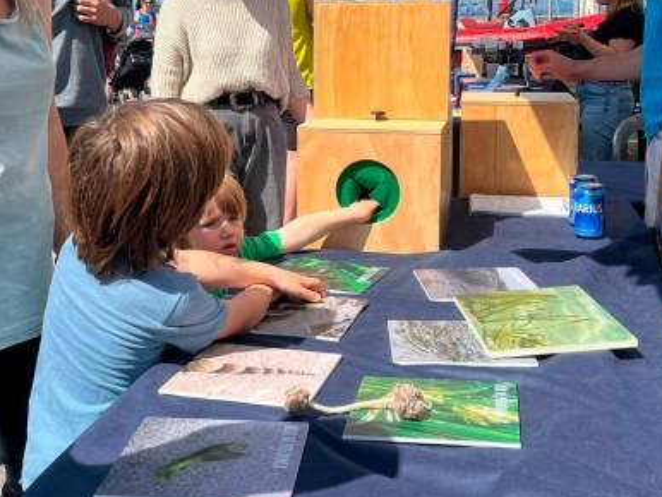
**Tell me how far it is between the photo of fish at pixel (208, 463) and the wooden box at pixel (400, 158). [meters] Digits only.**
0.94

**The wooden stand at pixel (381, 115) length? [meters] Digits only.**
0.46

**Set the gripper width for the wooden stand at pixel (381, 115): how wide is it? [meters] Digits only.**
0.28

